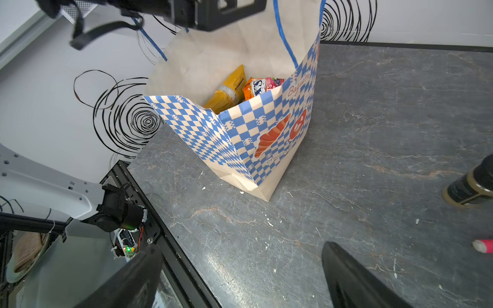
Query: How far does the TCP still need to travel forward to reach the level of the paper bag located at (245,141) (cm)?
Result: Looks like 14 centimetres.
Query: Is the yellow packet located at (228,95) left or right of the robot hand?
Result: Left!
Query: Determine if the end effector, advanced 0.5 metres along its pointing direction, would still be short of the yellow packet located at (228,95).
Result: Nope
